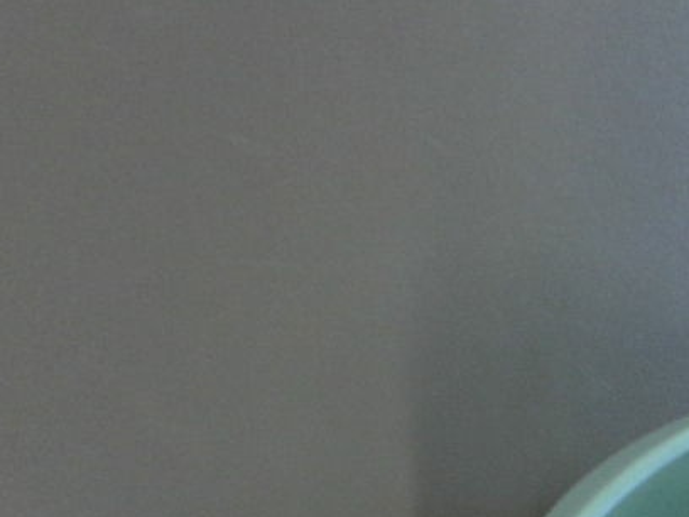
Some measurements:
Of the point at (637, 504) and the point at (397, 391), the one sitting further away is the point at (397, 391).
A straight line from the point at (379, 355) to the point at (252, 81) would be 8.5 cm long.
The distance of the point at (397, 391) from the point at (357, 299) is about 2.8 cm.
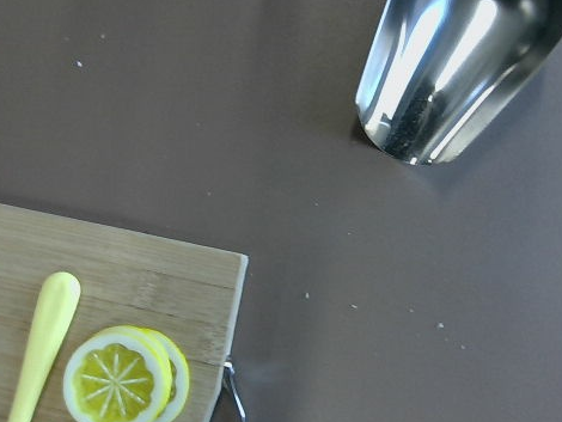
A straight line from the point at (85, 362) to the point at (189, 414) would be 6.2 cm long.
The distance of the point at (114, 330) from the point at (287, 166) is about 13.5 cm.
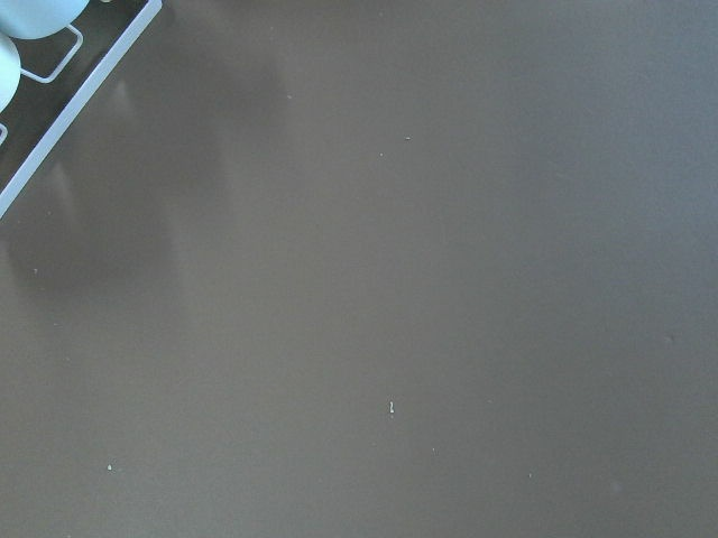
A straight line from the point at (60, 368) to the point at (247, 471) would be 15.3 cm long.
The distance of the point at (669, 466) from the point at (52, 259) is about 46.0 cm.
